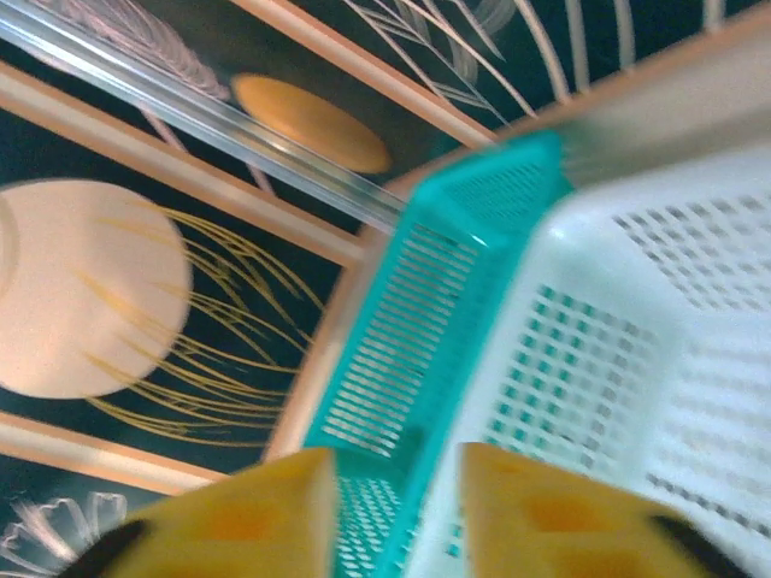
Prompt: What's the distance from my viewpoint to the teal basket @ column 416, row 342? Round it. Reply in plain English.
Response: The depth is 21 in.

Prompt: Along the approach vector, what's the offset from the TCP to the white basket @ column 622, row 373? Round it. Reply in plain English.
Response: 7 in along the approach axis.

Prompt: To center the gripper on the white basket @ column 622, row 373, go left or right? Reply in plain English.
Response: The answer is right.

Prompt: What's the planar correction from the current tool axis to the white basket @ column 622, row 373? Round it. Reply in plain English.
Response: You'd move 6 in right and 4 in down.

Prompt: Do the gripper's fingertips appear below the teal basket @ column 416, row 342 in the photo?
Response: Yes.

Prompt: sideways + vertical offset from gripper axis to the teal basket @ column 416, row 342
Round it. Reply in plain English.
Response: Move 1 in right and 8 in down.

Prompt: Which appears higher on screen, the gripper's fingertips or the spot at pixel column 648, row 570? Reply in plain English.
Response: In the photo, the gripper's fingertips appear higher than the spot at pixel column 648, row 570.

